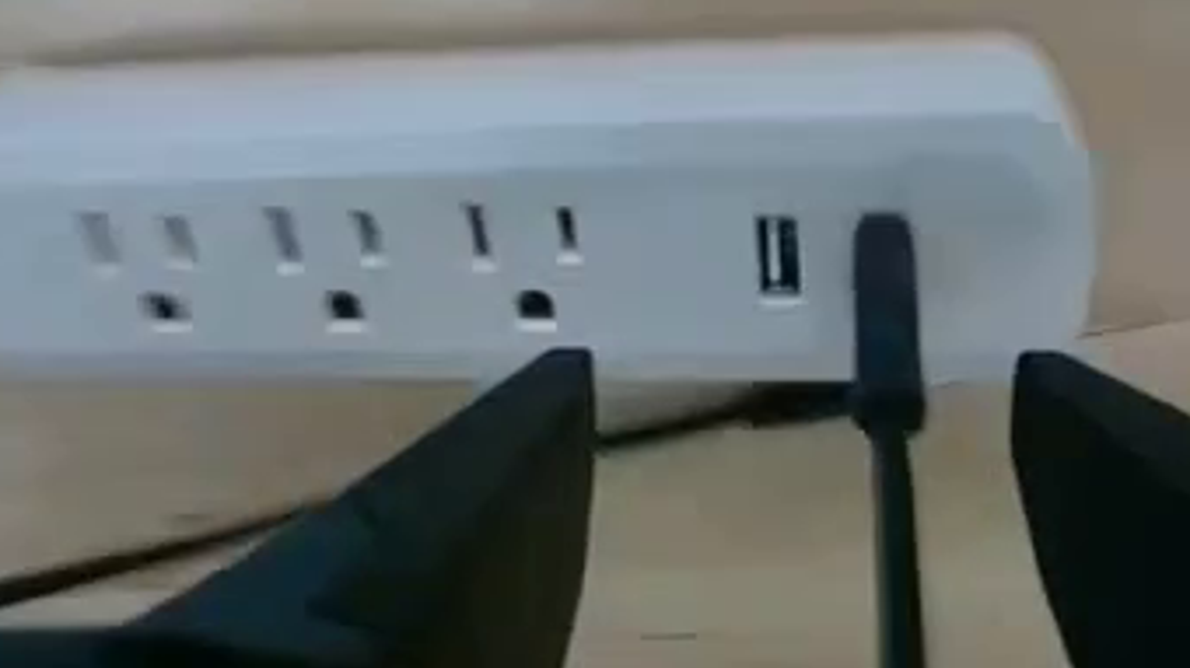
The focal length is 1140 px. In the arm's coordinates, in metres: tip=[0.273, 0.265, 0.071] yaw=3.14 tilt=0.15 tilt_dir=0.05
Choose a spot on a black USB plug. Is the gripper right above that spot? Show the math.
Black USB plug: pixel (880, 306)
Going straight down, the gripper lands at: (833, 211)
Gap right in the picture ≈ 0.007 m
Gap up in the picture ≈ -0.007 m
Picture right, in the arm's axes = (cos(yaw), sin(yaw)) = (cos(3.14), sin(3.14)) = (-1.000, 0.002)
Picture up, in the arm's axes = (-sin(yaw), cos(yaw)) = (-0.002, -1.000)
Move = gap right × picture right + gap up × picture up = 0.007 × (-1.000, 0.002) + (-0.007) × (-0.002, -1.000) = (-0.007, 0.007) m
Target = tip + move = (0.273, 0.265) + (-0.007, 0.007) = (0.266, 0.272) m
Distance to move = √((-0.007)² + 0.007²) = 0.010 m
Lined up (within 0.02 m)? 0.010 < 0.02, so yes
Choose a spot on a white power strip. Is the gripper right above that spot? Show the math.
White power strip: pixel (488, 211)
Going straight down, the gripper lands at: (833, 211)
Gap right in the picture ≈ -0.049 m
Gap up in the picture ≈ -0.002 m
Picture right, in the arm's axes = (cos(yaw), sin(yaw)) = (cos(3.14), sin(3.14)) = (-1.000, 0.002)
Picture up, in the arm's axes = (-sin(yaw), cos(yaw)) = (-0.002, -1.000)
Move = gap right × picture right + gap up × picture up = -0.049 × (-1.000, 0.002) + (-0.002) × (-0.002, -1.000) = (0.049, 0.002) m
Target = tip + move = (0.273, 0.265) + (0.049, 0.002) = (0.322, 0.267) m
Distance to move = √(0.049² + 0.002²) = 0.049 m
Lined up (within 0.02 m)? 0.049 ≥ 0.02, so no
